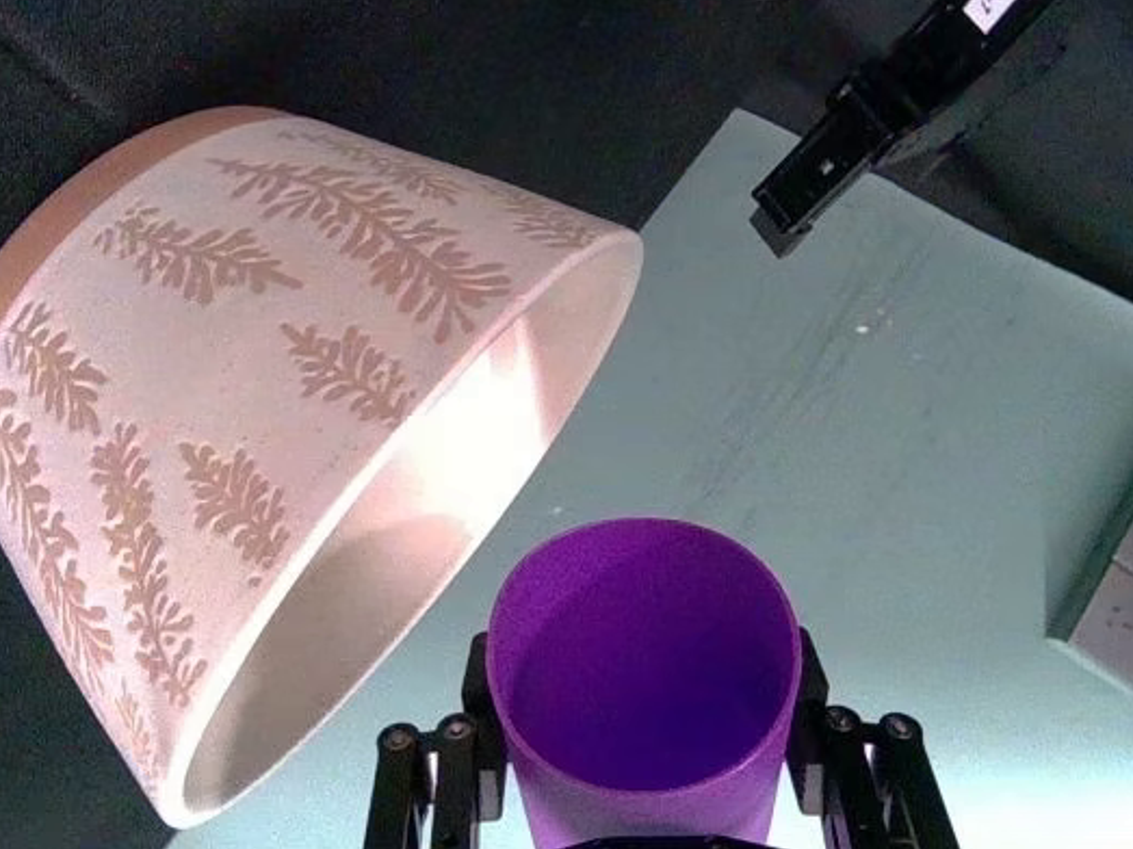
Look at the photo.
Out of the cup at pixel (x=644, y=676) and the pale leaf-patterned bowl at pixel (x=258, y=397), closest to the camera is the pale leaf-patterned bowl.
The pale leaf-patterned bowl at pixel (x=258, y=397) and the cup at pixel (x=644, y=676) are 9.7cm apart.
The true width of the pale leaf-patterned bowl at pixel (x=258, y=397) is 9.7cm.
